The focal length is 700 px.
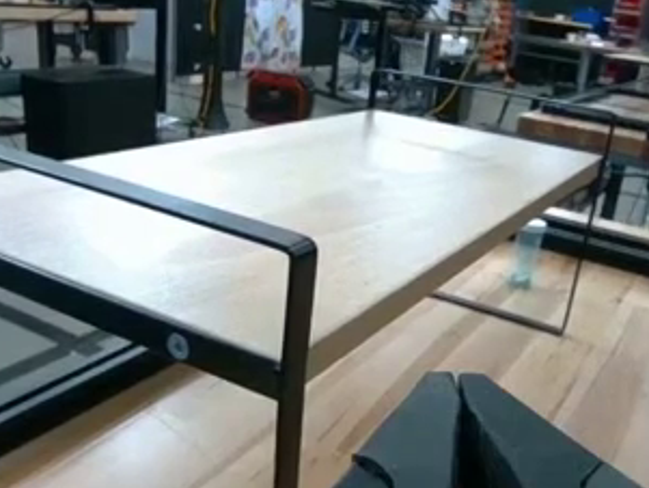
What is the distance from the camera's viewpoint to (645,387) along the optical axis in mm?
464

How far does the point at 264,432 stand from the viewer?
0.391m

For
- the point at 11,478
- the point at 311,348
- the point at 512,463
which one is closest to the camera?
the point at 512,463

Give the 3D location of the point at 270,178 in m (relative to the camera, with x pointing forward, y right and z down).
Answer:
(0.342, -0.025, -0.031)

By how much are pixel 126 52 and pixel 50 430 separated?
3.242 m

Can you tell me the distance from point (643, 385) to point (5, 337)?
2002mm

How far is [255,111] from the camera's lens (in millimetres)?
3189

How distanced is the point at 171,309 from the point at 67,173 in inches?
2.07

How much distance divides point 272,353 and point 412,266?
8.3 centimetres

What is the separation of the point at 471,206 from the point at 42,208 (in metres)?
0.182

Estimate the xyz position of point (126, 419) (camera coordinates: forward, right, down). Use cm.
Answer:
(39.4, -10.8, 9.7)

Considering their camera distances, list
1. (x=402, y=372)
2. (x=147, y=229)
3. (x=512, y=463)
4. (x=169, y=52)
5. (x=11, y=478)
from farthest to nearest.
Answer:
1. (x=169, y=52)
2. (x=402, y=372)
3. (x=11, y=478)
4. (x=147, y=229)
5. (x=512, y=463)

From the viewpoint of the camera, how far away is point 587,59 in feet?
10.697

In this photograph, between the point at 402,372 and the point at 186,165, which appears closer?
the point at 186,165

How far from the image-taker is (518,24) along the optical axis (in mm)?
3544

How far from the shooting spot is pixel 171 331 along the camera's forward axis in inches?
7.68

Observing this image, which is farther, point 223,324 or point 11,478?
point 11,478

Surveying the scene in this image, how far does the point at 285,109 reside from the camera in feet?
10.362

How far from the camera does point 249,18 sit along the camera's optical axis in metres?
3.269

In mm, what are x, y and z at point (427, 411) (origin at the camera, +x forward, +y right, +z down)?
(87, 13, 21)

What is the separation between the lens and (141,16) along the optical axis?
134.69 inches

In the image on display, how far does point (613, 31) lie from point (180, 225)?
377.2 cm
